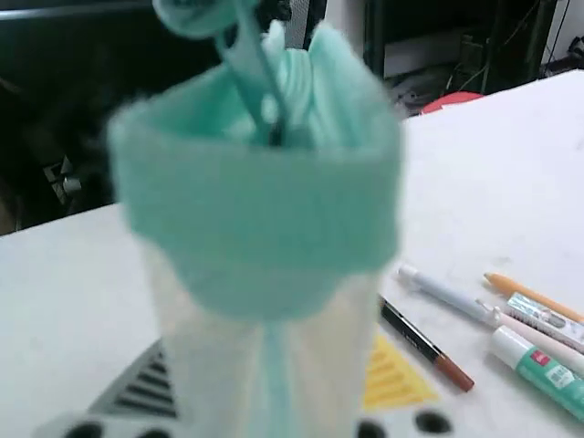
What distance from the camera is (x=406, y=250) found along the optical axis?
1.173 ft

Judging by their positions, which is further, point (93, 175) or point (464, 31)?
point (464, 31)

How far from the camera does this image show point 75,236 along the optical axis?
1.393 feet

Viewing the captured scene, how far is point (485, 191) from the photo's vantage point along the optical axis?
0.412 metres

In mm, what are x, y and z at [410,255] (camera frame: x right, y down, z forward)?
(100, 31, 352)

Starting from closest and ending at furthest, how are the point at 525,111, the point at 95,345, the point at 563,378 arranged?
the point at 563,378, the point at 95,345, the point at 525,111

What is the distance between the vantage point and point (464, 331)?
0.287 metres

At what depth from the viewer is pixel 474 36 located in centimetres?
204.3

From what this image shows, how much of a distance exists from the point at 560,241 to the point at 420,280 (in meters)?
0.132

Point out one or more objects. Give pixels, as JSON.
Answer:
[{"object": "pouch", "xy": [265, 211]}]

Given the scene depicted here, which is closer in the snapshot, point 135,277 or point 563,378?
point 563,378

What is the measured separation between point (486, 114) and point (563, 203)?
0.656 ft

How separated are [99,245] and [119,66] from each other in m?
0.246

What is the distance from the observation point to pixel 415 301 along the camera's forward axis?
0.312 meters

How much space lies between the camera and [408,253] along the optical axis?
35.4 centimetres

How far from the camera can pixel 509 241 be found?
1.156ft

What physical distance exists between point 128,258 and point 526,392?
1.098 feet

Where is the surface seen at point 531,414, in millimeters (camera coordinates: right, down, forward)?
(138, 113, 238)
